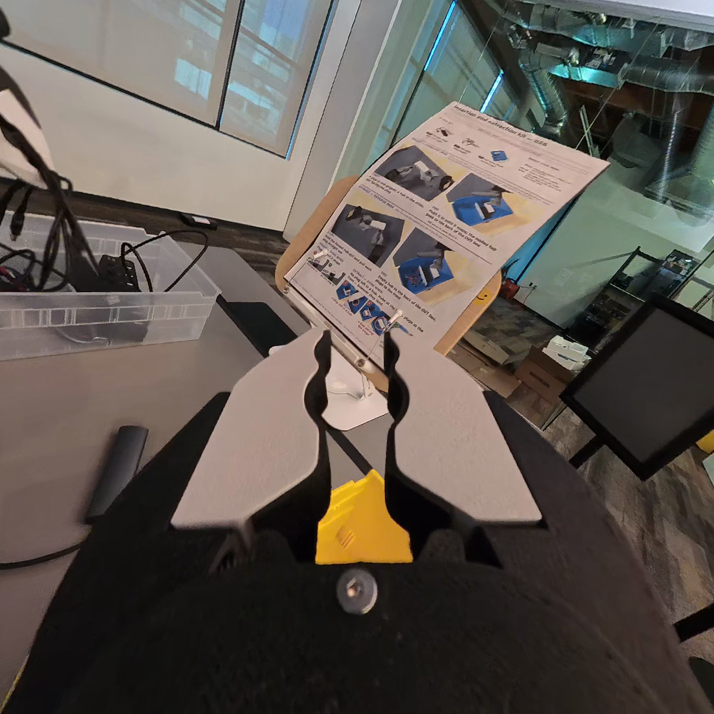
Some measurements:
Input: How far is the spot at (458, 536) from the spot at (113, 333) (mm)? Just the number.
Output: 552
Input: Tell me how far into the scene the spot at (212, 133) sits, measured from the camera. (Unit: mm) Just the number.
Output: 2739
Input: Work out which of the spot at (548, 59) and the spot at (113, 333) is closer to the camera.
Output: spot at (113, 333)
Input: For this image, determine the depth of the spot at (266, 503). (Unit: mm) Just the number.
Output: 67
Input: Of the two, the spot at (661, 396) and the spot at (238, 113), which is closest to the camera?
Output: spot at (661, 396)
